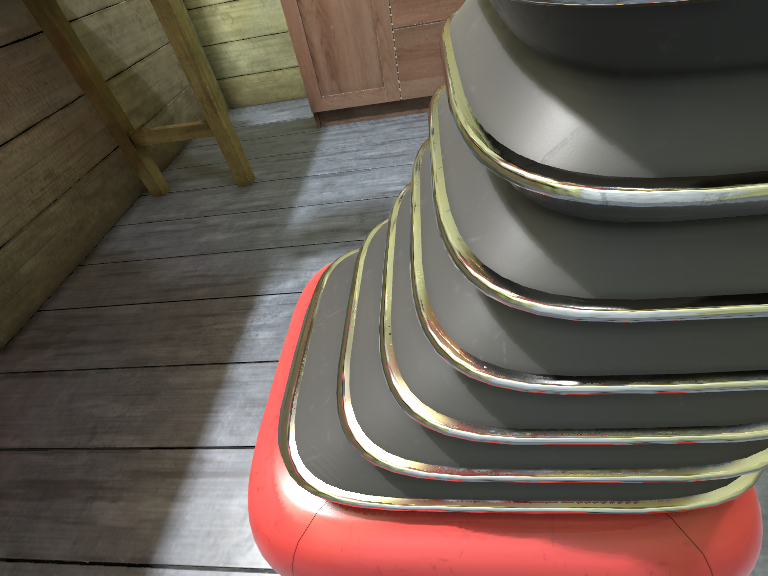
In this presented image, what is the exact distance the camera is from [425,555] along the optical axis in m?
0.33

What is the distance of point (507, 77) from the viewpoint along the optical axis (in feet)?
0.56

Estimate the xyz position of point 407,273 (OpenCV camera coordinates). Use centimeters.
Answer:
(2.1, -1.3, 34.2)

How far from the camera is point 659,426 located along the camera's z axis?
0.23 m

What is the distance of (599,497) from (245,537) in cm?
50.0

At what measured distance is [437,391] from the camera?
0.26m

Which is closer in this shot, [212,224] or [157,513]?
[157,513]

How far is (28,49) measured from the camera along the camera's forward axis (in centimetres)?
105.7

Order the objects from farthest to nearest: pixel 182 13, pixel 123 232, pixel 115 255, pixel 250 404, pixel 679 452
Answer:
pixel 123 232
pixel 115 255
pixel 182 13
pixel 250 404
pixel 679 452

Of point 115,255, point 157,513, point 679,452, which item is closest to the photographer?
point 679,452

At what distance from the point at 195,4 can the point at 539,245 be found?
209.4 centimetres

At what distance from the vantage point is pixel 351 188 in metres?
1.23

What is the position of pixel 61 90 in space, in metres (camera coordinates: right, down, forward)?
(-0.946, -0.580, 1.143)

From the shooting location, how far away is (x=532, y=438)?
0.24 m

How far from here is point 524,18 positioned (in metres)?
0.14

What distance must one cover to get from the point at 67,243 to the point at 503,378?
1.36 meters

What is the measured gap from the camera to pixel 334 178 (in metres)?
1.29

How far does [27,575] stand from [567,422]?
807 millimetres

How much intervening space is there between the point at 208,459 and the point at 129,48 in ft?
4.99

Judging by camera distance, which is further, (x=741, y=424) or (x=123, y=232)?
(x=123, y=232)

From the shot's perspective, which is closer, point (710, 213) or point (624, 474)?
point (710, 213)

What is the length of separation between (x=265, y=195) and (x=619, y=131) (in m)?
1.27

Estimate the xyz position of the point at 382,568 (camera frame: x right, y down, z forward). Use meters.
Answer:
(-0.001, 0.244, 0.339)
